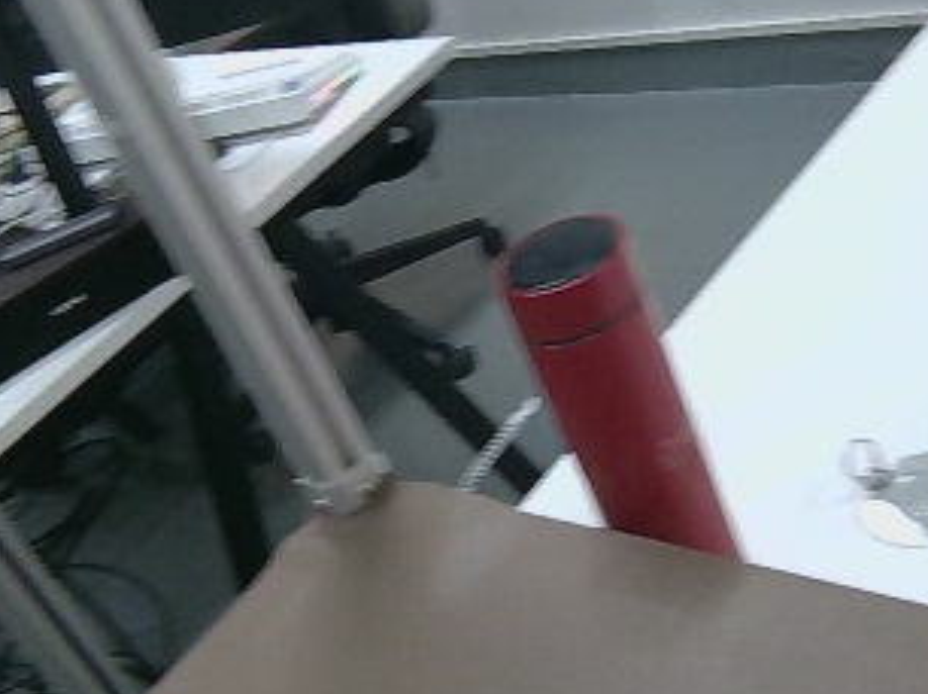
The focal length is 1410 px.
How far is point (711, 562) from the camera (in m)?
0.64
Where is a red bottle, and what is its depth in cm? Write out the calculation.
Position in the image: (623, 386)
Edge pixels: (550, 226), (664, 540)
Apparent span = √((664 − 550)² + (540 − 226)²) = 334 px
Actual span ≈ 15.9 cm
Depth = focal length × actual span ÷ apparent span = 1410 × 15.9 ÷ 334 = 67.1 cm
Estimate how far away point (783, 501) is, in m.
0.73
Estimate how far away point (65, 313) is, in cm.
137.7
